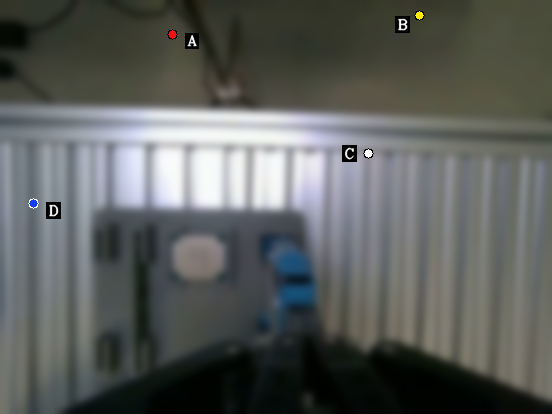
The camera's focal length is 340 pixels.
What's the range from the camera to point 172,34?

114.2 cm

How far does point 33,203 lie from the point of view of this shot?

33.7 cm

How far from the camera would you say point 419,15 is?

116.5 cm

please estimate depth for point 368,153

34.4 cm

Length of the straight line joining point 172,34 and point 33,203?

100.3 cm

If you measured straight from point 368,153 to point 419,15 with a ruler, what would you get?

110.6 cm

